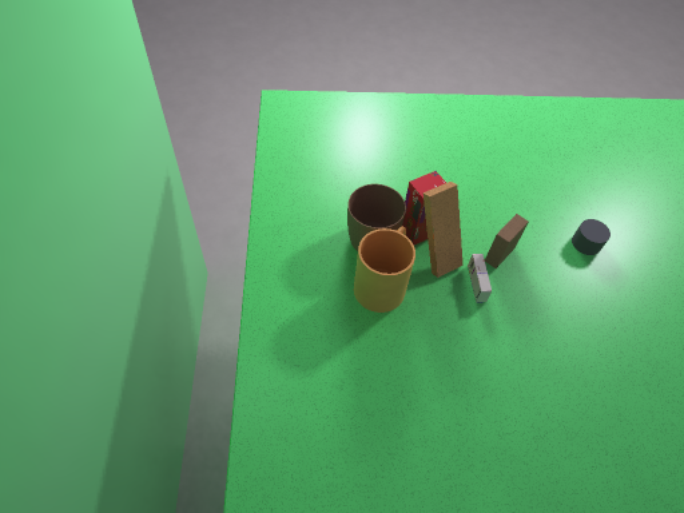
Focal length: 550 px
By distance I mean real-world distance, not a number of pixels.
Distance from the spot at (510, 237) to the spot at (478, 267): 3 inches
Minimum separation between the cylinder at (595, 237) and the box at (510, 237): 4 inches
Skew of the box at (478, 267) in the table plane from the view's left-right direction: 87 degrees
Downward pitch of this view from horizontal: 55 degrees
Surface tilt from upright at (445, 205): 26 degrees
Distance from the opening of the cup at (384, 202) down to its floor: 3 inches
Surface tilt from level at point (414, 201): 89 degrees
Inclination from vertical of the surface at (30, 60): 0 degrees
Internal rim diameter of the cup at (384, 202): 3 inches
